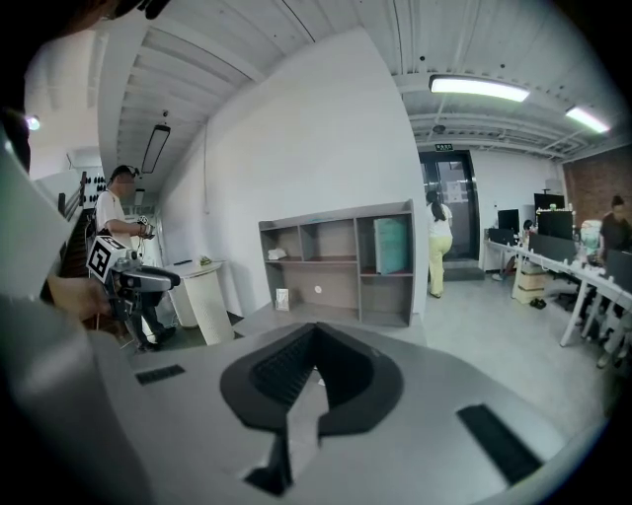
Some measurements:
### Does the camera see point (400, 271) from a shorter distance than point (310, 352)? True or false?
False.

### Camera distance of point (198, 174), in centimetres? Number only.
146.7

### Point (413, 180) and point (297, 136): distance, in centimetres? Number only.
74.7

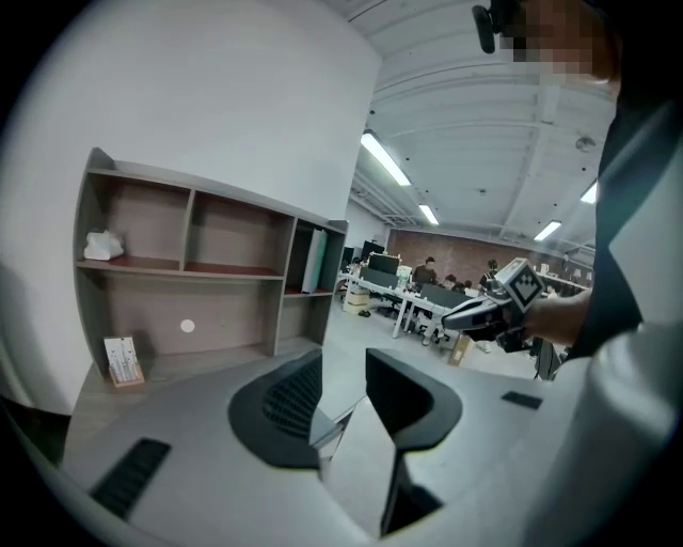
### Does the camera see point (304, 390) from a shorter distance than point (363, 230)? True or false?
True.

### Camera distance of point (430, 267), in centimetres? Number only.
287.6

### Point (416, 250) and point (297, 387): distance, in centimetres? Number only.
564.9

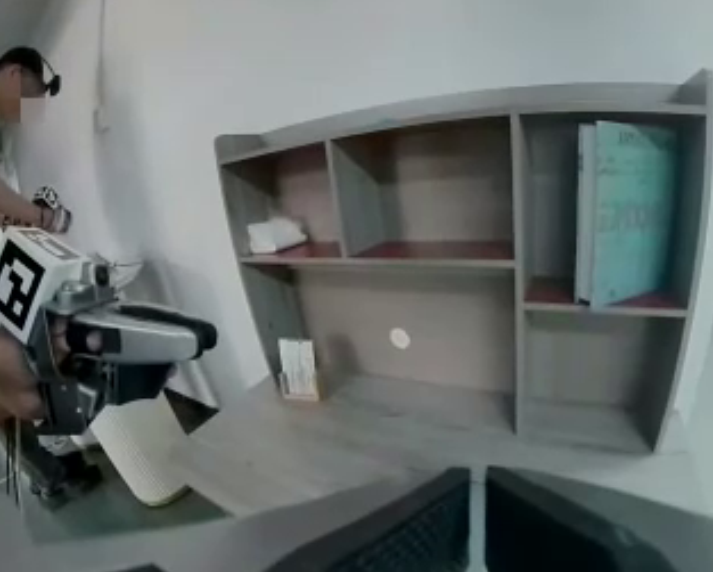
### Does the camera see point (675, 12) from a shorter distance than point (235, 44)? True or false?
True.

### Camera distance of point (536, 258), in centimetres? Number only.
55.1

### Point (538, 46) and point (361, 481): distance, in centimetres? Number only.
78.5

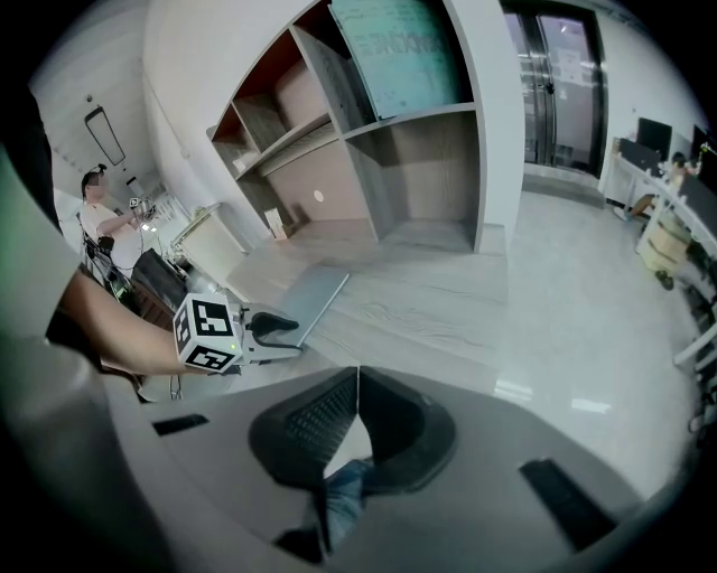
### Does the camera see point (471, 375) from a shorter distance than point (419, 274)? True or false?
True.

### Camera distance of point (263, 213), in centimetres? Number only.
73.5

### Point (208, 359) and point (419, 274): distance, in centimetres? Number only.
37.9

